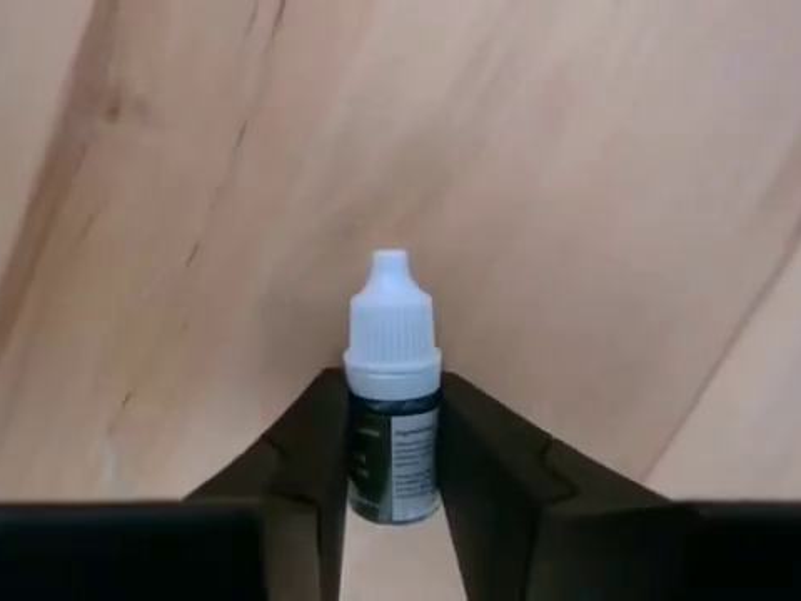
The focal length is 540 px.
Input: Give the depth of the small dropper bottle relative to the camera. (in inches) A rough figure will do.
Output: The small dropper bottle sits about 4 inches away.
